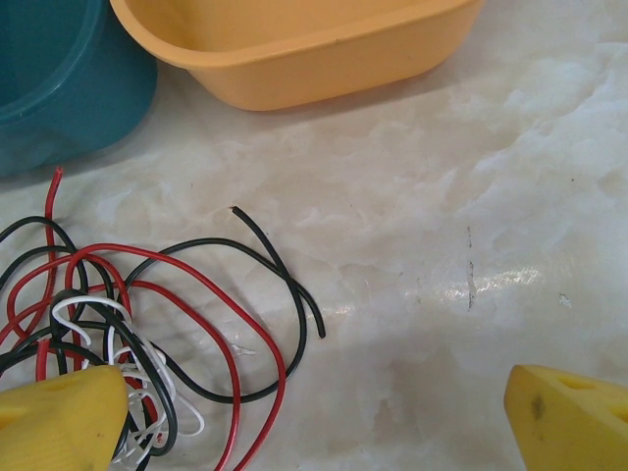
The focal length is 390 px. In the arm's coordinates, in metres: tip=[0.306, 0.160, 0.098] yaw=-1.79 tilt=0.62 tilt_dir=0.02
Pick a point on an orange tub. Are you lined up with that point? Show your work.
Orange tub: at (265, 54)
Where the gripper would land if it went straight down: (347, 343)
Error right in the image: about -0.021 m
Error up in the image: about 0.104 m
Image right, in the arm's axes = (cos(yaw), sin(yaw)) = (cos(-1.79), sin(-1.79)) = (-0.217, -0.976)
Image up, in the arm's axes = (-sin(yaw), cos(yaw)) = (0.976, -0.217)
Move = error right * image right + error up * image up = -0.021 * (-0.217, -0.976) + 0.104 * (0.976, -0.217) = (0.106, -0.002) m
New position = tip + move = (0.306, 0.160) + (0.106, -0.002) = (0.412, 0.158) m
Distance to move = sqrt(0.106^2 + (-0.002)^2) = 0.106 m
Lined up (within 0.02 m)? 0.106 >= 0.02, so no
